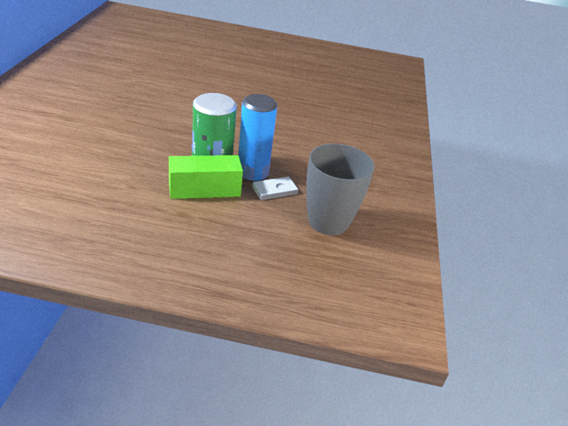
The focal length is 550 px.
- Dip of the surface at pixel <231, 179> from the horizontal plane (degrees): 90
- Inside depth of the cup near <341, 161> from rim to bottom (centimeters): 11
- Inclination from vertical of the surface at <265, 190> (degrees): 89
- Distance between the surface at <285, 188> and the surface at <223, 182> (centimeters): 11
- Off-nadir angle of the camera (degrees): 52
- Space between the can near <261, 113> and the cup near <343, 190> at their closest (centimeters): 9
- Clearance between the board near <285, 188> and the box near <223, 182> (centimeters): 2
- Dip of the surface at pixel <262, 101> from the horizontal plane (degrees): 0
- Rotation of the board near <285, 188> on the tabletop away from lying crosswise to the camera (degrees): 24
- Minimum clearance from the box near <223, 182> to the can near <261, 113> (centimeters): 1
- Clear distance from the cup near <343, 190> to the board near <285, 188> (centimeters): 5
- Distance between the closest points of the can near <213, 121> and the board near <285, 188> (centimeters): 5
